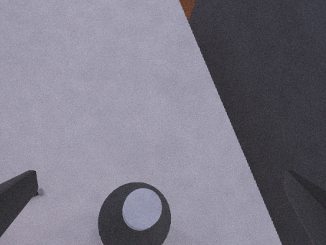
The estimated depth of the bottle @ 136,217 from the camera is 21.7 cm.
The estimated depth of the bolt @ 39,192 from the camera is 38.5 cm.
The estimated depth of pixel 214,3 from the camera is 100.8 cm.
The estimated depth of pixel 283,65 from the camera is 72.8 cm.
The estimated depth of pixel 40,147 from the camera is 42.0 cm.
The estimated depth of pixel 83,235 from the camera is 38.0 cm.
